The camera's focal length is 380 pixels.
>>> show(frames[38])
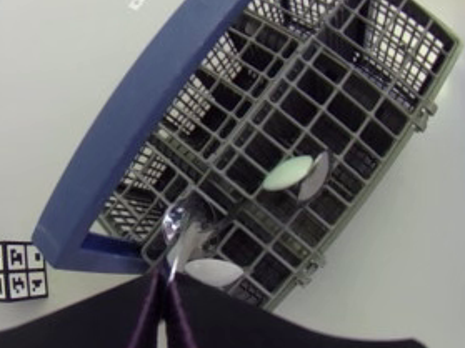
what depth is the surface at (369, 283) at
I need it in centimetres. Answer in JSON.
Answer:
{"answer_cm": 28.3}
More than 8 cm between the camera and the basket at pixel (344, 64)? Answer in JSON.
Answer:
{"answer": true}
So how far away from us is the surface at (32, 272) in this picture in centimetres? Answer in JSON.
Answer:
{"answer_cm": 33.1}
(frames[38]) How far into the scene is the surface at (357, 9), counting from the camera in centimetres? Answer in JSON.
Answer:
{"answer_cm": 19.5}
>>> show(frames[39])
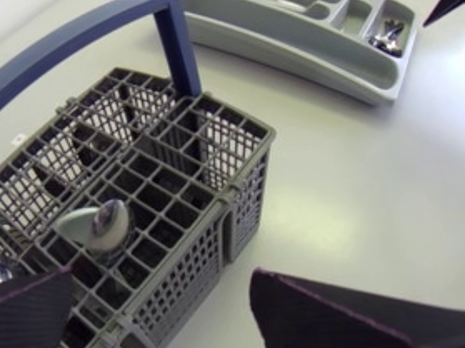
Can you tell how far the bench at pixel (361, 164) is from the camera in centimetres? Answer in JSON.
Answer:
{"answer_cm": 38.5}
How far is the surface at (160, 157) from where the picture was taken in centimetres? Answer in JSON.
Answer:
{"answer_cm": 23.9}
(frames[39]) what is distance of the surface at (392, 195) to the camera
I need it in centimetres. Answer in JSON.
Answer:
{"answer_cm": 36.0}
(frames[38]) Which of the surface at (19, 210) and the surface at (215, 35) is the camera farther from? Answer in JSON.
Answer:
{"answer": "surface at (19, 210)"}
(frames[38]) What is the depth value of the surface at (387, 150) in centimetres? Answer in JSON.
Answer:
{"answer_cm": 18.5}
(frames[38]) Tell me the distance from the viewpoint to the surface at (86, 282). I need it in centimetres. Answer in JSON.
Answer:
{"answer_cm": 33.9}
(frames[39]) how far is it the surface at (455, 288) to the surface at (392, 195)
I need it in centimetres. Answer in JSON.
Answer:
{"answer_cm": 11.4}
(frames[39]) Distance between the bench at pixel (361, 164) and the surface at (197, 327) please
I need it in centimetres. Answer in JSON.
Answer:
{"answer_cm": 23.2}
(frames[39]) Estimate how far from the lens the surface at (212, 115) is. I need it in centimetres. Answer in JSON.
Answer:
{"answer_cm": 26.5}
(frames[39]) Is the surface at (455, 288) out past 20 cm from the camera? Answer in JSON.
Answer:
{"answer": true}
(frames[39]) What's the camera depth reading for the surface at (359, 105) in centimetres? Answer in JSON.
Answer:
{"answer_cm": 44.0}
